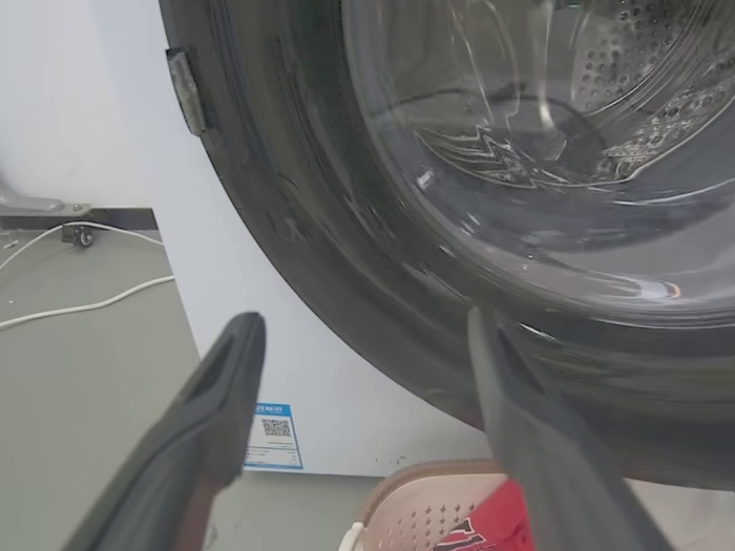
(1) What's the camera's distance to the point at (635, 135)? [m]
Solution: 0.362 m
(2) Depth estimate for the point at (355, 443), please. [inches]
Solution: 20.3 in
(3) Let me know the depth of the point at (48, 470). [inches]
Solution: 24.7 in
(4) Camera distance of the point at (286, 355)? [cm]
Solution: 45.3 cm
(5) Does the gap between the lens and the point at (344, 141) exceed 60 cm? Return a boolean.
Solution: False
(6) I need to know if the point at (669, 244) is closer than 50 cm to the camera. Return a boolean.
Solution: True
